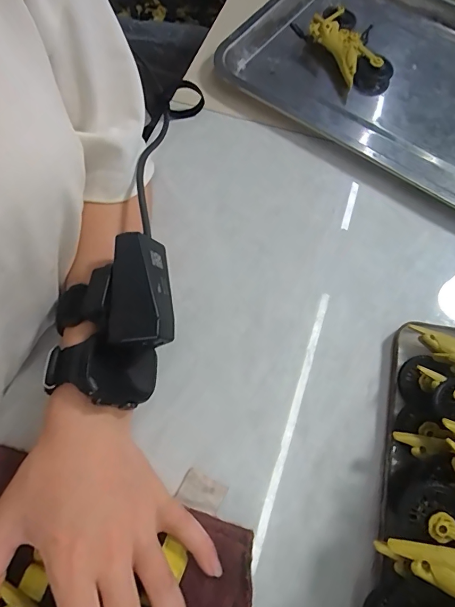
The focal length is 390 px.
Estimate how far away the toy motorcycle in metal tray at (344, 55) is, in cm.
42.5
